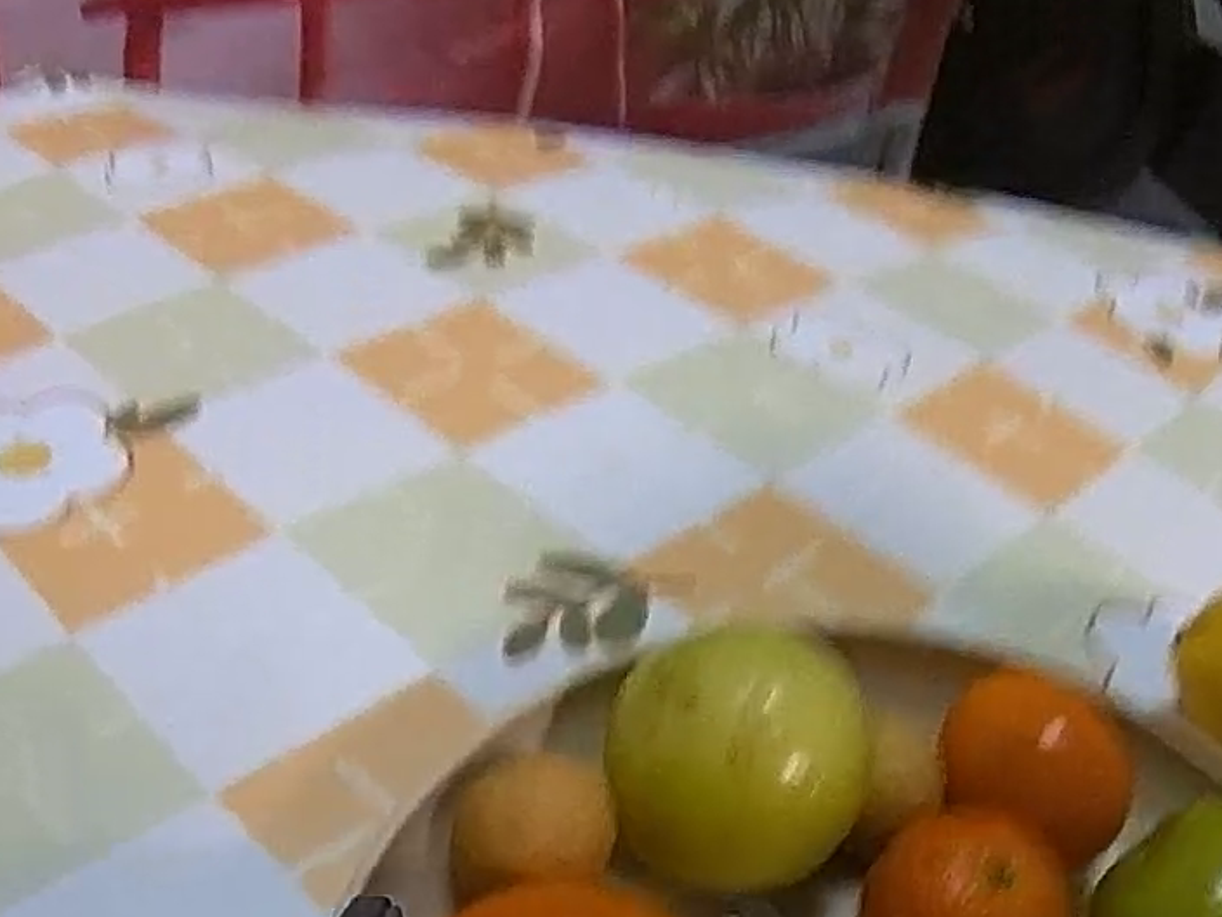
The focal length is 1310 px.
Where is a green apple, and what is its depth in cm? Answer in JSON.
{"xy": [738, 732], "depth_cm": 21.2}
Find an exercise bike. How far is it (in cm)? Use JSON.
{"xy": [1085, 80], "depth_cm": 128.1}
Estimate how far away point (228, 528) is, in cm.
30.2
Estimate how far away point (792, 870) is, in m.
0.217
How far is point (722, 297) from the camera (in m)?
0.404
